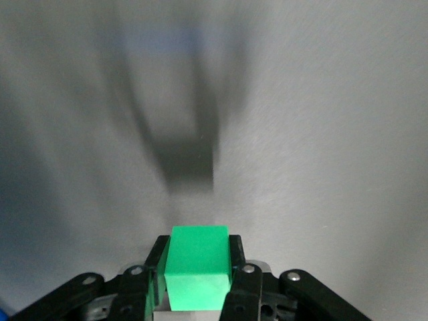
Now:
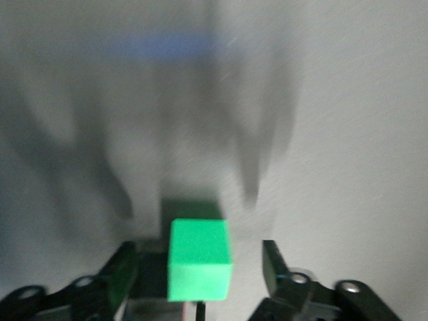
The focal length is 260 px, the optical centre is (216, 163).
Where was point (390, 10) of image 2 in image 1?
[305, 115]
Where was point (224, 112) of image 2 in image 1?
[201, 176]
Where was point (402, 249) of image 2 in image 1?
[353, 262]
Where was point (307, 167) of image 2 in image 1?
[266, 208]
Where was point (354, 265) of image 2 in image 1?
[316, 273]
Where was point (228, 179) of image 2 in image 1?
[209, 216]
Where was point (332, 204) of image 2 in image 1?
[289, 232]
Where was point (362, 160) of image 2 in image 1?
[306, 203]
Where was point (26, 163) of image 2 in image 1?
[72, 208]
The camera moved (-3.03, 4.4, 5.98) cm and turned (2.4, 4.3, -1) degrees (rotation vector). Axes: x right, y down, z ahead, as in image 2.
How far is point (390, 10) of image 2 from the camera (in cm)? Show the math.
Same point in image 1: (305, 115)
Lens distortion: small
Corrected for the turn = (305, 115) rotated by (-2.4, -4.3, 1) degrees = (284, 128)
Parallax in y = 128 - 10 = 118 px
Pixels from centre = 128 - 163 = -35 px
Depth = (focal length * move down - pixels from centre * move ahead) / parallax = (260 * 4.4 - (-35) * 5.98) / 118 = (1144 - (-209.3)) / 118 = 1353.3 / 118 = 11.5 cm
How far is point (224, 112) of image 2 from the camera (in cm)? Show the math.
Same point in image 1: (201, 176)
Lens distortion: small
Corrected for the turn = (201, 176) rotated by (-2.4, -4.3, 1) degrees = (181, 187)
Parallax in y = 187 - 112 = 75 px
Pixels from centre = 187 - 163 = 24 px
Depth = (focal length * move down - pixels from centre * move ahead) / parallax = (260 * 4.4 - 24 * 5.98) / 75 = (1144 - 143.52) / 75 = 1000.48 / 75 = 13.3 cm
